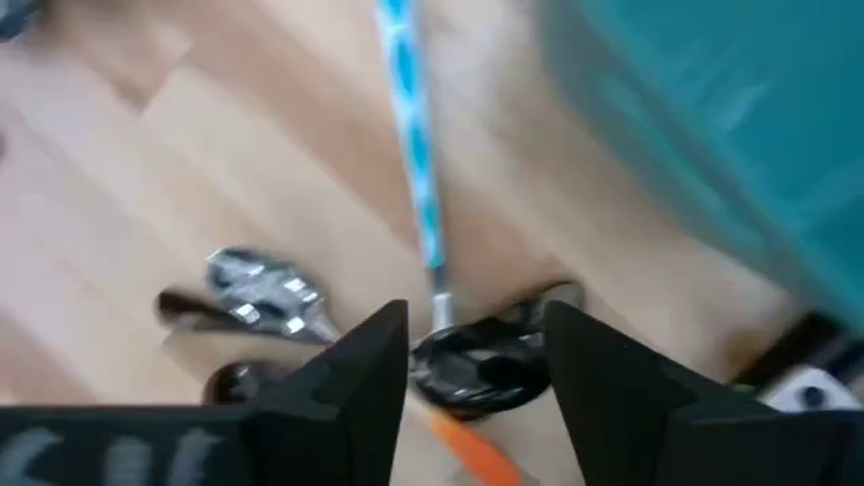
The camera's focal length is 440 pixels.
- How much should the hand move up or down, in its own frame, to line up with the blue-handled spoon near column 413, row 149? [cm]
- 3 centimeters up
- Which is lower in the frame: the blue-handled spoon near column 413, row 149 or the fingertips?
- The fingertips
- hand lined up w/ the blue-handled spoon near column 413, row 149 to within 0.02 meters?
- No
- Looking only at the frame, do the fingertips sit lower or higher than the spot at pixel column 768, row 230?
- Lower
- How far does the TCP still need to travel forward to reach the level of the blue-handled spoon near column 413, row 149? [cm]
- 10 centimeters
